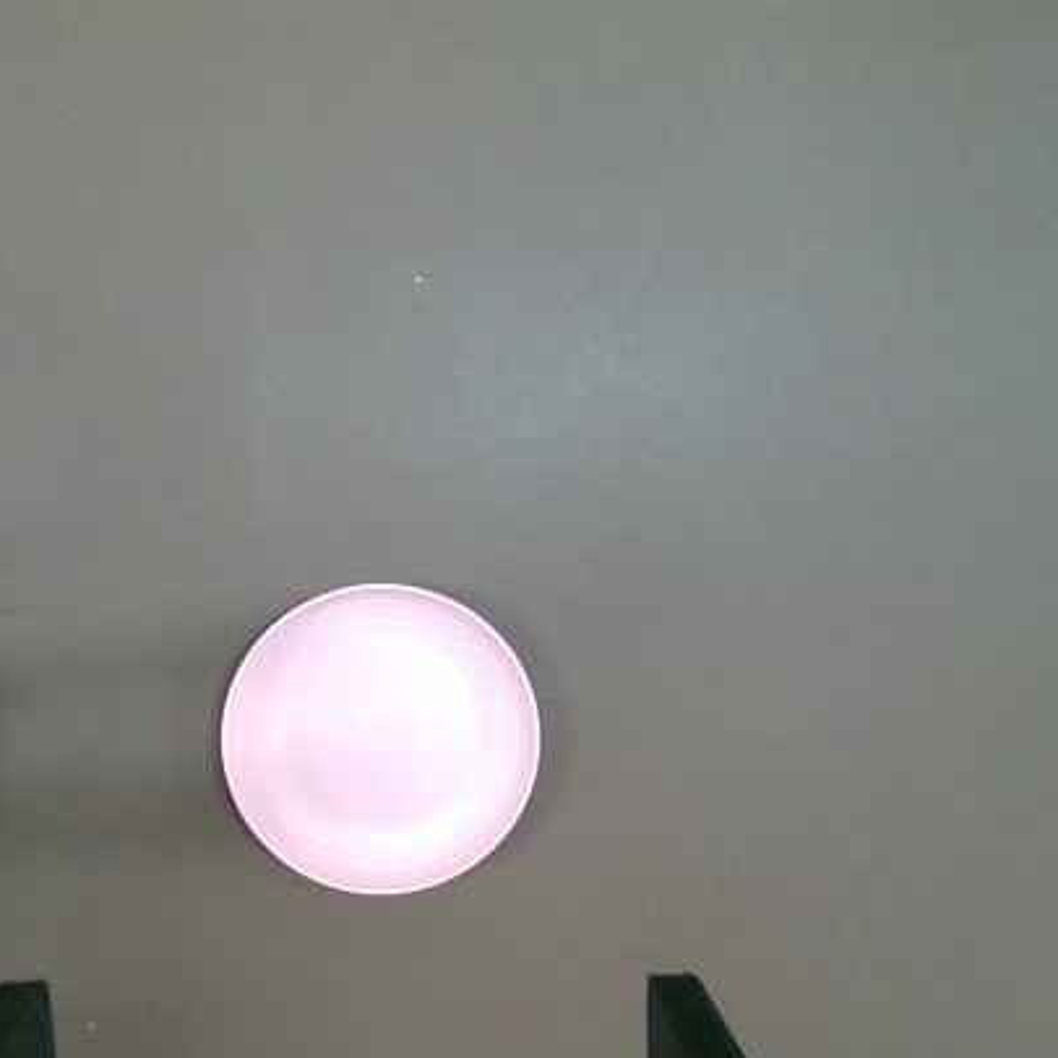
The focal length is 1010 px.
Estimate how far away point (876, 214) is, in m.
0.609
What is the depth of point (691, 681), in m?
0.646
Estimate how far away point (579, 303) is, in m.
0.613
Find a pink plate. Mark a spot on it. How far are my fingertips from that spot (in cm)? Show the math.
Where the fingertips would meet: at (351, 996), depth ≈ 16.4 cm
Pink plate: at (379, 728), depth ≈ 63.9 cm
Forward = object depth - fingertip depth = 63.9 - 16.4 = 47.5 cm
Right of the fingertips ≈ -1.4 cm
Down from the fingertips ≈ 0.3 cm
Distance = sqrt(forward^2 + right^2 + down^2) = sqrt(47.5^2 + (-1.4)^2 + 0.3^2) = 47.5 cm
